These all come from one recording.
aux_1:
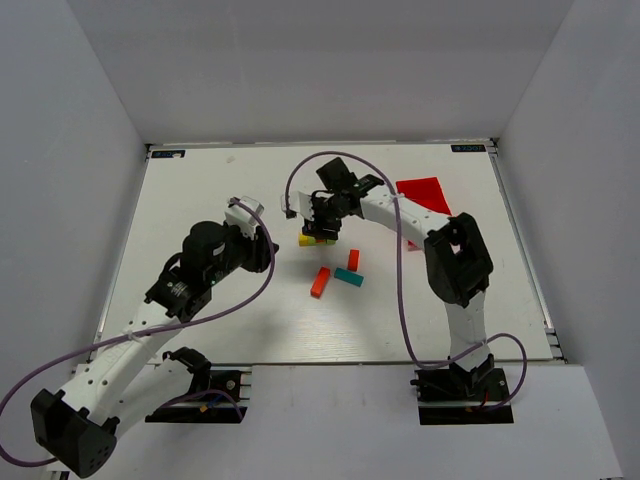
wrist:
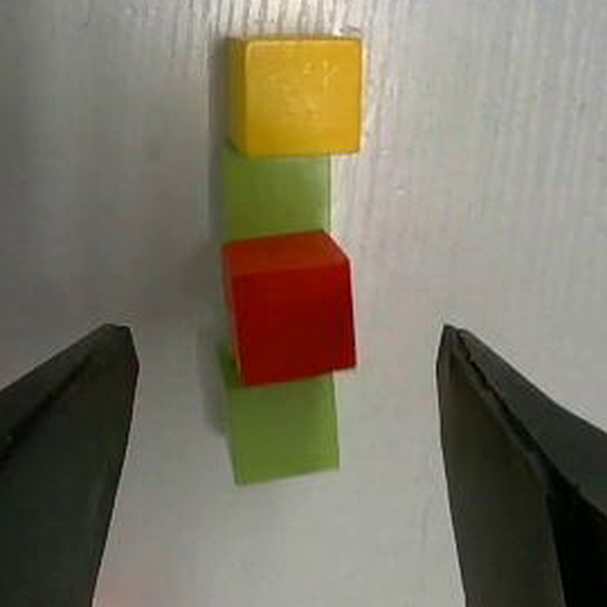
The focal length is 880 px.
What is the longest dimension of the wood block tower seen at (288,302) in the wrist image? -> ~10.0 centimetres
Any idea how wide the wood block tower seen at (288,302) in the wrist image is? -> ~2.8 centimetres
